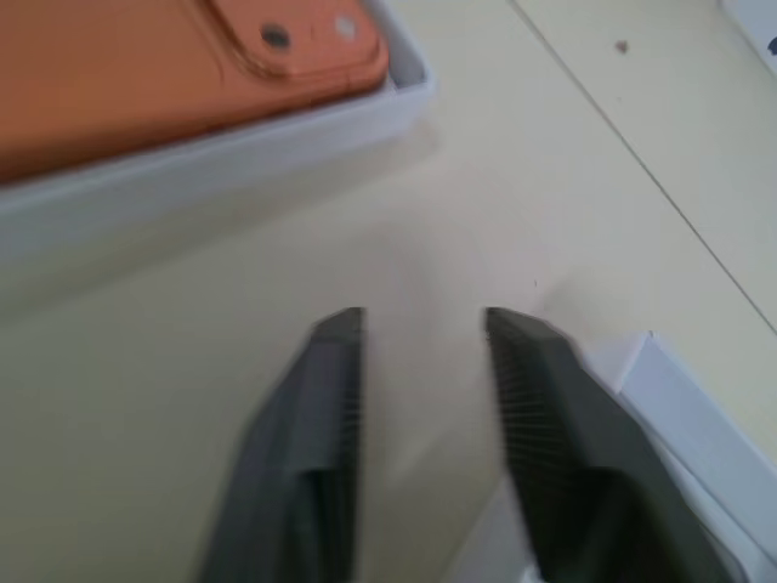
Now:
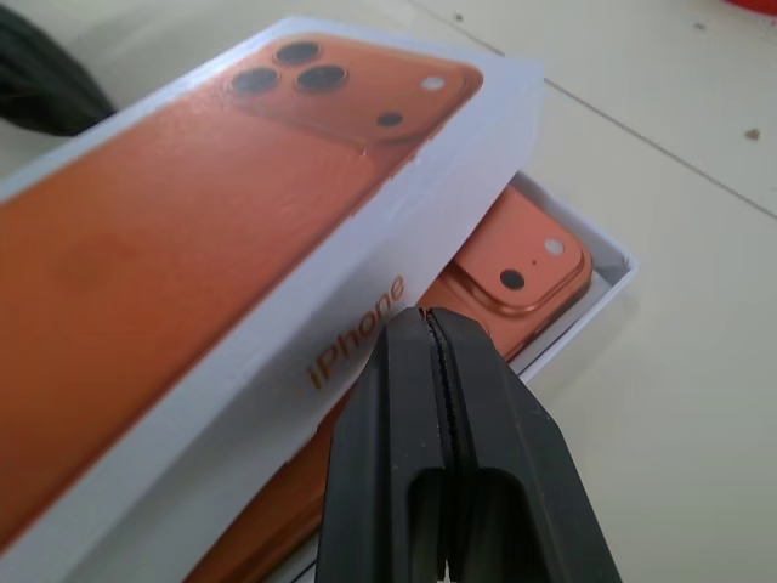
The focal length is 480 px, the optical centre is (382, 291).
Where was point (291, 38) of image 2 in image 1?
out of view
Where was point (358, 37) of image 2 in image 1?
out of view
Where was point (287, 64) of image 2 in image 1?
out of view
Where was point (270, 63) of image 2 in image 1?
out of view
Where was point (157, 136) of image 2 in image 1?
out of view
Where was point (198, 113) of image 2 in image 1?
out of view
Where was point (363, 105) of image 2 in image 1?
out of view
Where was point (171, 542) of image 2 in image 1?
out of view
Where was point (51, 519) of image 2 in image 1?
out of view
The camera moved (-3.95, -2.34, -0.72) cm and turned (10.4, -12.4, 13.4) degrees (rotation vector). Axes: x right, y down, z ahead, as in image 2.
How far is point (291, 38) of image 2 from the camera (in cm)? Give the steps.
Same point in image 1: out of view, so can't triangulate
Depth ~ 14.8 cm
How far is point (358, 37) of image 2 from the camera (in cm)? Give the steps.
Same point in image 1: out of view, so can't triangulate
Depth ~ 14.3 cm
